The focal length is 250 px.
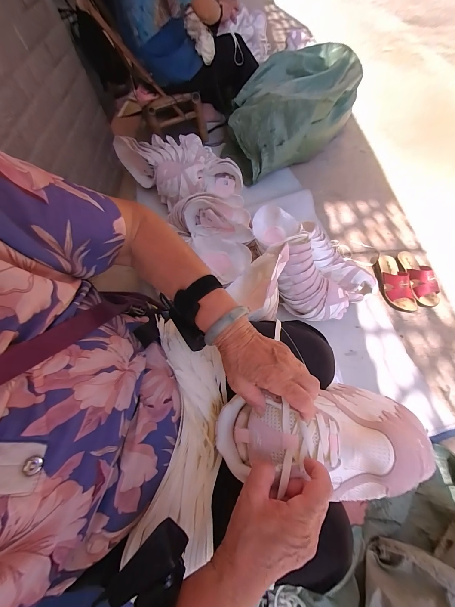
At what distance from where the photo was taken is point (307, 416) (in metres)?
0.261

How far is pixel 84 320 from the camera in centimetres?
24.2

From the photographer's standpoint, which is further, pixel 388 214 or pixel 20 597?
pixel 388 214

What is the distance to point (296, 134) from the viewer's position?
1.072 m

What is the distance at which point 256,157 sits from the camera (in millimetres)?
1109

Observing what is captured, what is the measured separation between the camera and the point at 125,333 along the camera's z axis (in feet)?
0.908

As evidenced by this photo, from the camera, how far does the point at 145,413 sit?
0.303 metres

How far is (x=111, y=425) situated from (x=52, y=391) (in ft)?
0.214

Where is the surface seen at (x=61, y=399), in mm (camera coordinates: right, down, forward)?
(-140, 80, 210)

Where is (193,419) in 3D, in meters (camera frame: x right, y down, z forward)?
(-0.048, 0.162, 0.351)

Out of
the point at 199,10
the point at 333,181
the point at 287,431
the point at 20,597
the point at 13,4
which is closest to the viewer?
the point at 20,597

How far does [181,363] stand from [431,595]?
677 millimetres

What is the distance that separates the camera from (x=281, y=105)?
101.6cm

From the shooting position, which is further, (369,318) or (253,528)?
(369,318)

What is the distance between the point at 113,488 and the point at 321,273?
762mm

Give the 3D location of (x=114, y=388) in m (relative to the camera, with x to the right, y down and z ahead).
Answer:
(-0.110, 0.083, 0.243)

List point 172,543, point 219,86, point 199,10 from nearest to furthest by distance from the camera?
point 172,543 < point 199,10 < point 219,86

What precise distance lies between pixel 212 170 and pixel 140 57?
0.533m

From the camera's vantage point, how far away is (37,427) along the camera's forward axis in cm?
19.6

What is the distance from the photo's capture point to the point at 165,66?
1024 millimetres

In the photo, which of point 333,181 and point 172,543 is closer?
point 172,543

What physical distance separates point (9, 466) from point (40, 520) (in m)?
0.050

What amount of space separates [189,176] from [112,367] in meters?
0.925
